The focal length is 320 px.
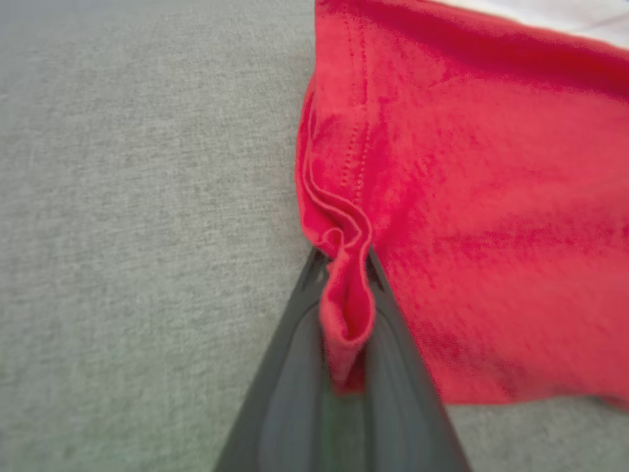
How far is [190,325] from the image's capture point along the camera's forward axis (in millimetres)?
86

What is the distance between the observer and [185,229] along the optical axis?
0.322 feet

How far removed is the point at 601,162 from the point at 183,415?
161mm

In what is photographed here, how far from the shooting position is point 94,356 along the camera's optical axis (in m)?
0.082

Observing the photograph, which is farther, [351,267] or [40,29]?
[40,29]

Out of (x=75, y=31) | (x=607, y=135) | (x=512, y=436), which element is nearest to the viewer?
(x=512, y=436)

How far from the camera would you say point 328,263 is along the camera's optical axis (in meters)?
0.088

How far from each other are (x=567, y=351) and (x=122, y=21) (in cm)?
22.9

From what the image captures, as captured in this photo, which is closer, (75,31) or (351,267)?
(351,267)

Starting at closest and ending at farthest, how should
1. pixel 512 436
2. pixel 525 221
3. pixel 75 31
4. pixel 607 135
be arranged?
pixel 512 436, pixel 525 221, pixel 607 135, pixel 75 31

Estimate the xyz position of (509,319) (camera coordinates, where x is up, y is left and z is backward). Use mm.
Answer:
(-23, -54, -85)

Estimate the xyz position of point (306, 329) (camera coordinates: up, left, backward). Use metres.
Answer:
(-0.021, 0.002, -0.072)

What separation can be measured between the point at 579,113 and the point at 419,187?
87mm

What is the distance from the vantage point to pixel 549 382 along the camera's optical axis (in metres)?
0.079

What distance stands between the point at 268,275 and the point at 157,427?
1.72 inches

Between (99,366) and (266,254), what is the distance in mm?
50

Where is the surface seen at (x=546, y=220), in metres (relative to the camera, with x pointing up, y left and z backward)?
(0.005, -0.075, -0.099)

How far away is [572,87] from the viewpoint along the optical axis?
0.433 ft

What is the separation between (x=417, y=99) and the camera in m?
0.125

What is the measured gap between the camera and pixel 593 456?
7.4cm

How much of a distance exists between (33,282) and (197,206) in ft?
0.160

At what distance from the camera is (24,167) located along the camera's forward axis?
11.0cm

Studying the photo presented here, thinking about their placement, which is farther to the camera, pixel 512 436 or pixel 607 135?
pixel 607 135
